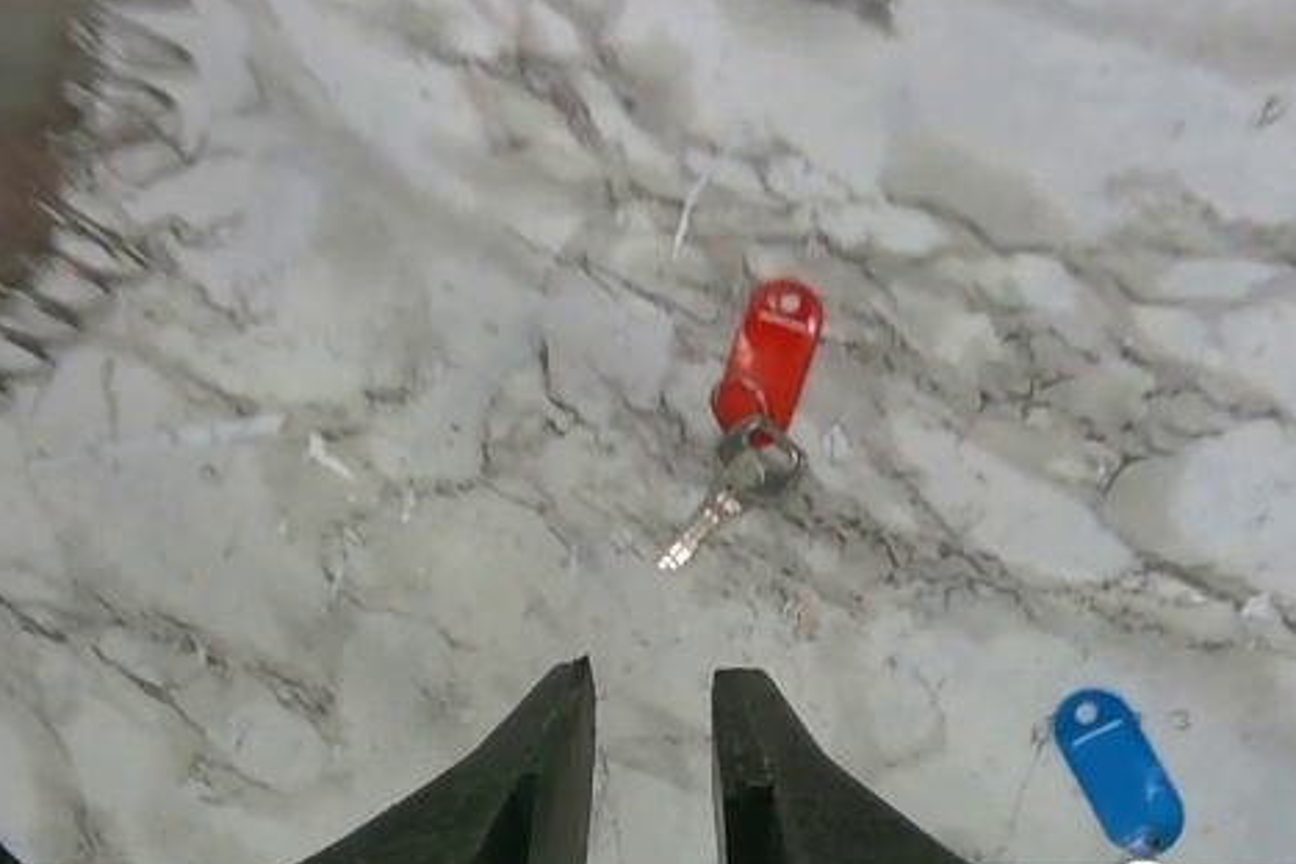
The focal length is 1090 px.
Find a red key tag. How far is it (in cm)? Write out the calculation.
Location: (782, 325)
Opposite edges: (748, 417), (795, 281)
Size in the image = sqrt((795 - 748)^2 + (417 - 281)^2) = 144 px
Physical size ≈ 4.1 cm
Depth = focal length * physical size / size in the image = 1090 * 4.1 / 144 = 31.0 cm
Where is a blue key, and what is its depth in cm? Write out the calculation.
Location: (1125, 782)
Opposite edges: (1077, 692), (1161, 851)
Size in the image = sqrt((1161 - 1077)^2 + (851 - 692)^2) = 180 px
Physical size ≈ 4.9 cm
Depth = focal length * physical size / size in the image = 1090 * 4.9 / 180 = 29.7 cm
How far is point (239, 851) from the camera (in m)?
0.35
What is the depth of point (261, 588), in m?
0.34
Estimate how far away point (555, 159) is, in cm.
32.3
